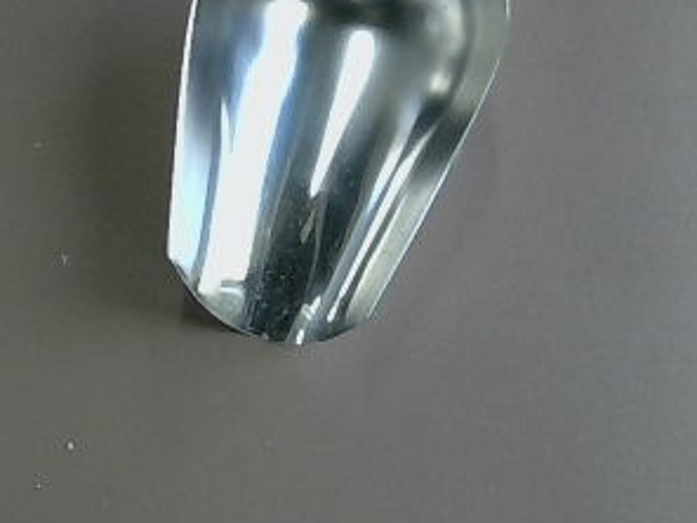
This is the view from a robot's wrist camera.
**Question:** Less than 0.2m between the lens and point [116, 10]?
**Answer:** no

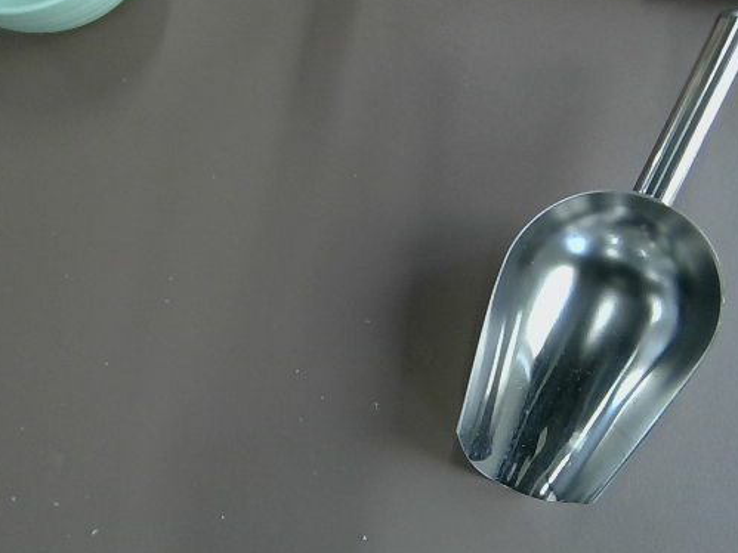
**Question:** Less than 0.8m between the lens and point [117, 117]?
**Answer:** yes

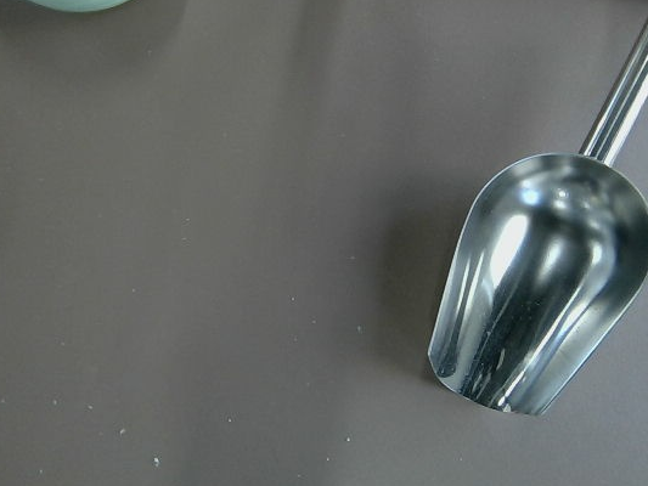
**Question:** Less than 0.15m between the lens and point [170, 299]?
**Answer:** no

